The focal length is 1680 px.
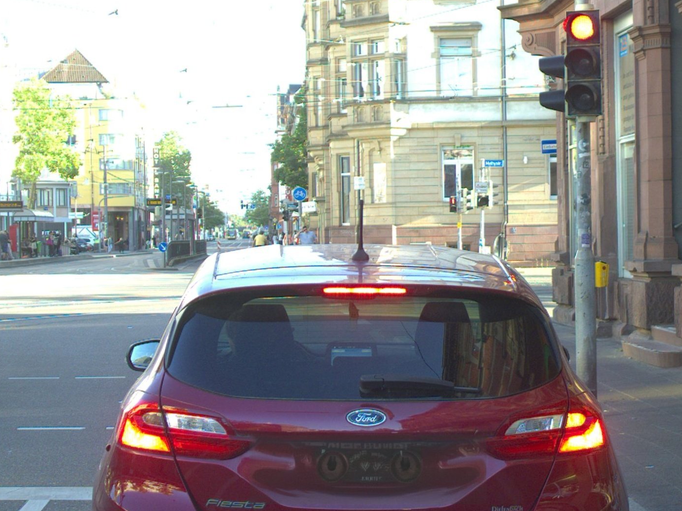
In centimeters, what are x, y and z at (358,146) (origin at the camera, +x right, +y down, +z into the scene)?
(73, -452, 7005)

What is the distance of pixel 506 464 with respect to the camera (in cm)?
493

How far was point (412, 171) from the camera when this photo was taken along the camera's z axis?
208 ft

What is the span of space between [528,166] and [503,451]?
58579mm

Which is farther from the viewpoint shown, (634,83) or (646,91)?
(634,83)

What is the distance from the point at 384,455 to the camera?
487cm

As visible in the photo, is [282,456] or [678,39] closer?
[282,456]

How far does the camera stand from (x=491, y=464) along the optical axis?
4839 mm

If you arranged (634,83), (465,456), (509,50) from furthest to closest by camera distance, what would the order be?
(509,50)
(634,83)
(465,456)

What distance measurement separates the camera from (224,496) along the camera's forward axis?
16.1 feet

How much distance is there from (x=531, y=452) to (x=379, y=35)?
195ft

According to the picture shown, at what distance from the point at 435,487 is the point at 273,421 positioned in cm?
51

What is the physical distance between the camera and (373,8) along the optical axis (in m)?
64.0

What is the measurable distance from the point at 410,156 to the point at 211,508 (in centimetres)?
5889

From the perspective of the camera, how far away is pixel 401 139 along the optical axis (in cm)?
6338

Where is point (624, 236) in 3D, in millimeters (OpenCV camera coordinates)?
(3457, -232, 20455)

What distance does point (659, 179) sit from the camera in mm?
18351

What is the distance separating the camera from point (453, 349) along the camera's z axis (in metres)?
4.92

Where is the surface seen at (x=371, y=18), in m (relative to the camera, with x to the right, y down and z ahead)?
(1.16, -8.96, 63.93)

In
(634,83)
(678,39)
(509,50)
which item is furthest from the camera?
(509,50)

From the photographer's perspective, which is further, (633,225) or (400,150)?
(400,150)

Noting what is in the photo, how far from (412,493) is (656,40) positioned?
1386 centimetres

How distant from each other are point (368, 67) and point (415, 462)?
5981 centimetres
